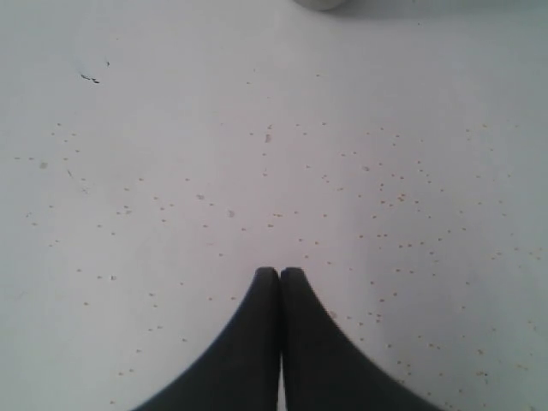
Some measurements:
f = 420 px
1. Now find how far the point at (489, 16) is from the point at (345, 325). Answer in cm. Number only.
26.4
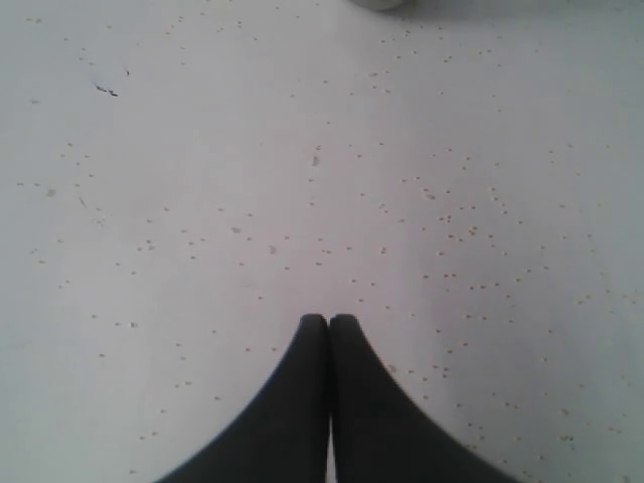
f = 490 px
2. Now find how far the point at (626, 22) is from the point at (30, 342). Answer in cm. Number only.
41.3
